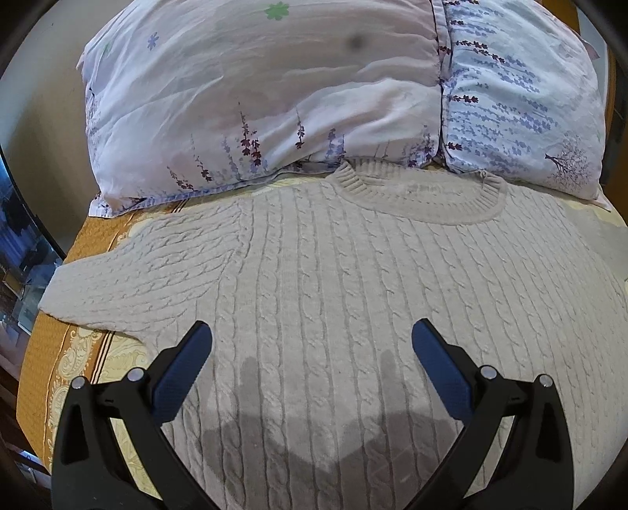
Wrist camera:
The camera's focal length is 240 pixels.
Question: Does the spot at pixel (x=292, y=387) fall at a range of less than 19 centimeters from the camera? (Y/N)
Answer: Y.

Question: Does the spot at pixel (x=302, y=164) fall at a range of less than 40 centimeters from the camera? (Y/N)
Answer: Y.

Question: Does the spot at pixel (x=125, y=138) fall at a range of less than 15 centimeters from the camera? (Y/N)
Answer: N.

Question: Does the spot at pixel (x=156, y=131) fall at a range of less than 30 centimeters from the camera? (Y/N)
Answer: Y.

